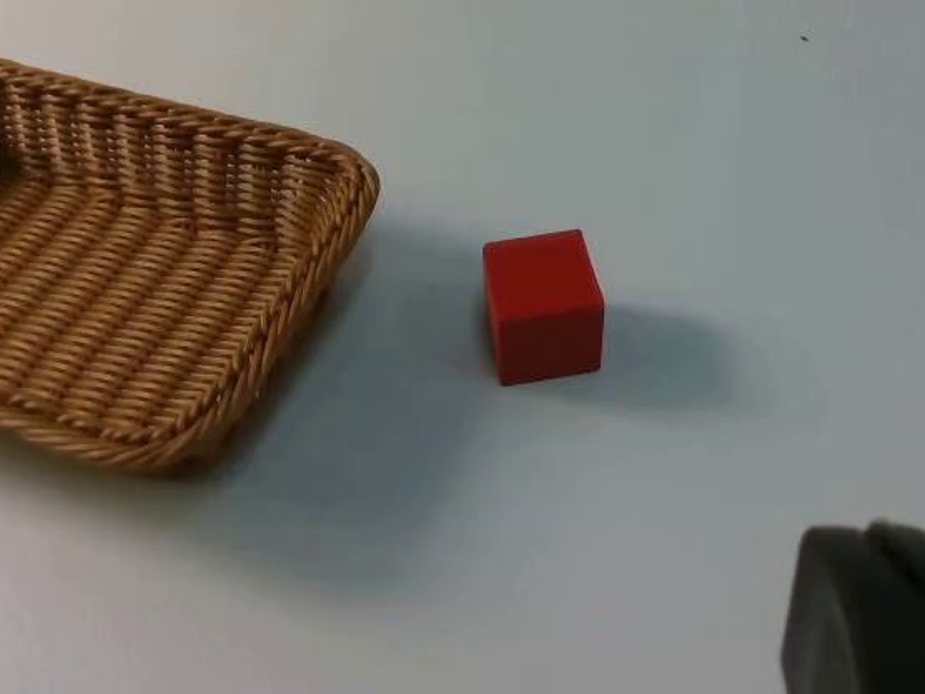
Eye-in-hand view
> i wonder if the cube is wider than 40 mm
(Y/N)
Y
